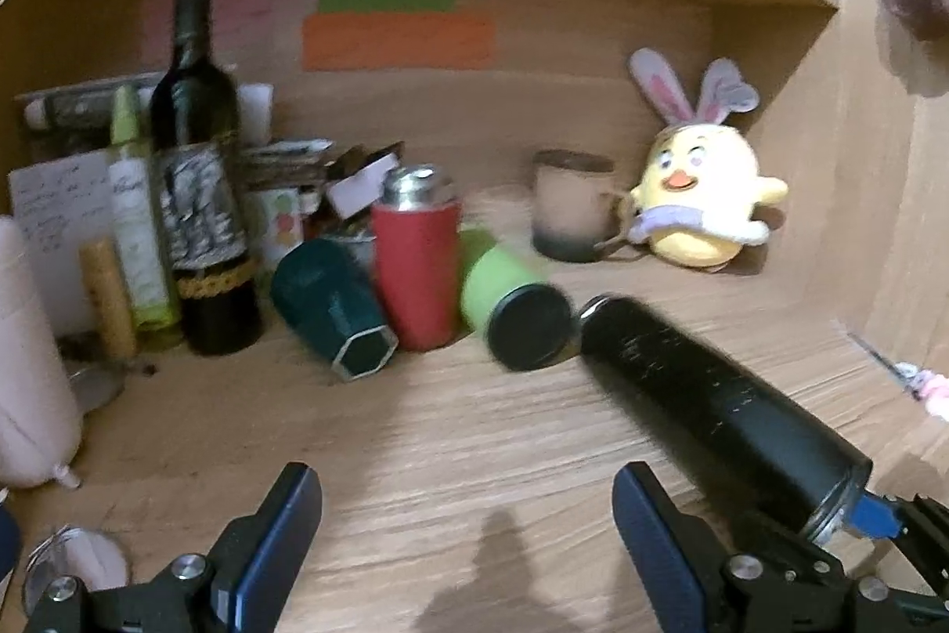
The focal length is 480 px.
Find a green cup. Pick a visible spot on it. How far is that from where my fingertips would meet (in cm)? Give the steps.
Where the fingertips would meet: pixel (467, 472), depth: about 13.1 cm
Green cup: pixel (522, 317), depth: about 31.4 cm
Forward = object depth - fingertip depth = 31.4 - 13.1 = 18.3 cm
Right of the fingertips: about 3.6 cm
Down from the fingertips: about -5.4 cm
Distance = sqrt(forward^2 + right^2 + down^2) = sqrt(18.3^2 + 3.6^2 + (-5.4)^2) = 19.4 cm
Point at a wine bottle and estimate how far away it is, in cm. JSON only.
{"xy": [196, 98], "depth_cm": 25.4}
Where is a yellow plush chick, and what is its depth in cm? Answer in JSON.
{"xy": [701, 186], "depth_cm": 46.7}
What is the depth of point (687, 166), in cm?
47.6
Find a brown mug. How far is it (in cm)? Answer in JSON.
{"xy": [583, 218], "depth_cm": 49.6}
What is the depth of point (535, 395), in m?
0.313
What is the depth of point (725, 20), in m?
0.467
